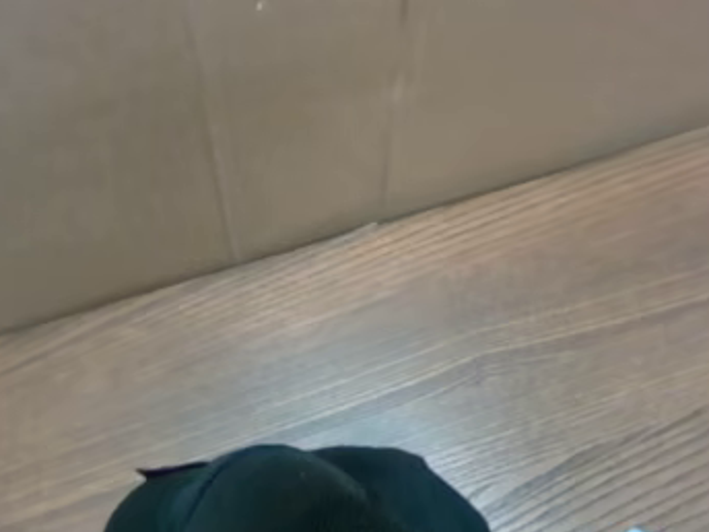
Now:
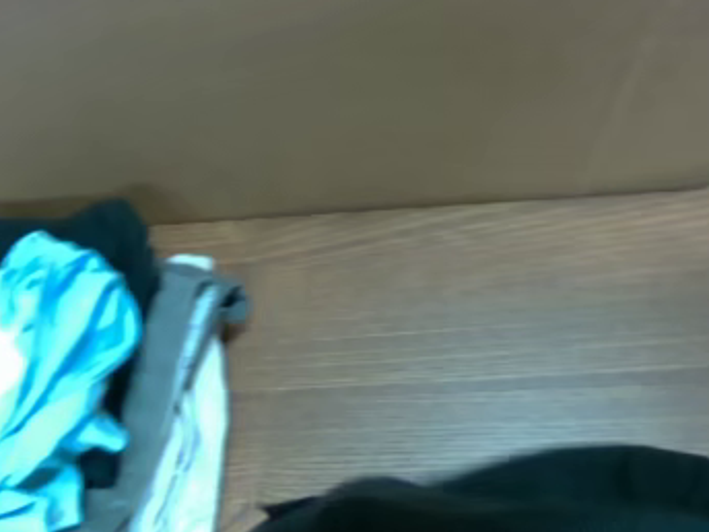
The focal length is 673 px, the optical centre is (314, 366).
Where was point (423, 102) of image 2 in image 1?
[31, 217]
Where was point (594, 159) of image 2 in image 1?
[233, 231]
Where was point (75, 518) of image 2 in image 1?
out of view
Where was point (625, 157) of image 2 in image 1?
[261, 223]
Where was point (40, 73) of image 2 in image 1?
out of view
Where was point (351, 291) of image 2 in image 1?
[32, 412]
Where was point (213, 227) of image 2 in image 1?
out of view
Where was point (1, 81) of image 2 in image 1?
out of view
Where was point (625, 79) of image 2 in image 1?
[218, 160]
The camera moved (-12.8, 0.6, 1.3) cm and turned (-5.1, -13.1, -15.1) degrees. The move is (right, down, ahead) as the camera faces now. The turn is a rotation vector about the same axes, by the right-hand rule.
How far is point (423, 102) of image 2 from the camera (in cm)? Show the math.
Match in image 1: (31, 217)
Lens distortion: small
Corrected for the turn = (31, 217) rotated by (5.1, 13.1, 15.1) degrees = (246, 117)
Shift in x = 246 - 423 = -177 px
Pixels from centre = 246 - 314 = -68 px
Depth = (focal length × move right - pixels from centre × move ahead) / shift = (673 × (-12.8) - (-68) × 1.3) / (-177) = (-8614.4 - (-88.4)) / (-177) = -8526 / (-177) = 48.2 cm
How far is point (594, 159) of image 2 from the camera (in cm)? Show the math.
Match in image 1: (233, 231)
Lens distortion: small
Corrected for the turn = (233, 231) rotated by (5.1, 13.1, 15.1) degrees = (433, 170)
Shift in x = 433 - 594 = -161 px
Pixels from centre = 433 - 314 = 119 px
Depth = (focal length × move right - pixels from centre × move ahead) / shift = (673 × (-12.8) - 119 × 1.3) / (-161) = (-8614.4 - 154.7) / (-161) = -8769.1 / (-161) = 54.5 cm
